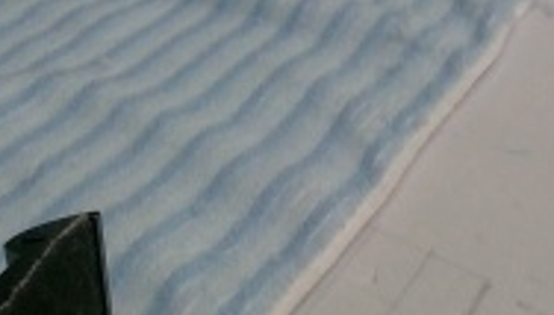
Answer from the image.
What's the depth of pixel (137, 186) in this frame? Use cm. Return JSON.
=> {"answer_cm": 22.4}
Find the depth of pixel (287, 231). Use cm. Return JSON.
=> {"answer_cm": 20.7}
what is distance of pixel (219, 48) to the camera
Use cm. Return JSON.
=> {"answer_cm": 29.4}
